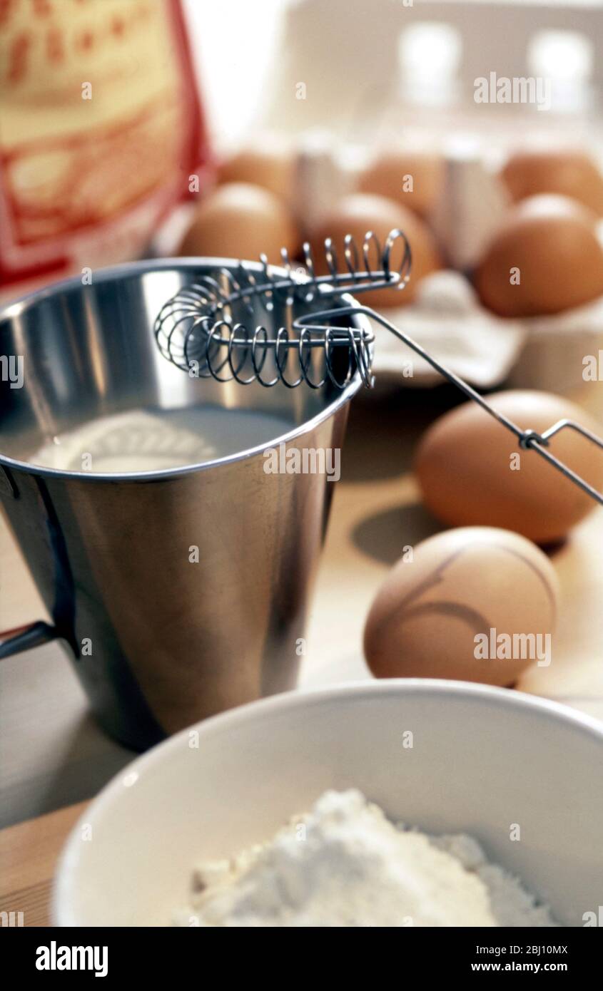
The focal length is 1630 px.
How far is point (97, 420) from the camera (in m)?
0.487
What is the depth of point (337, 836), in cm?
36.3
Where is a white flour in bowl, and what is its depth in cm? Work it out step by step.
Position in the image: (359, 876)
Opposite edges: (195, 873), (546, 909)
Size in pixels = √((546 − 195)² + (909 − 873)²) = 353 px
Real size ≈ 7.9 cm
Distance = focal length × real size ÷ size in pixels = 1630 × 7.9 ÷ 353 = 36.5 cm
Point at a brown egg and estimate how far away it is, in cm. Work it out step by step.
Position in the image: (463, 609)
Opposite edges: (364, 642), (556, 579)
Size in pixels = √((556 − 364)² + (642 − 579)²) = 202 px
Real size ≈ 5.5 cm
Distance = focal length × real size ÷ size in pixels = 1630 × 5.5 ÷ 202 = 44.4 cm
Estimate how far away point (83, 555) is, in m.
0.408
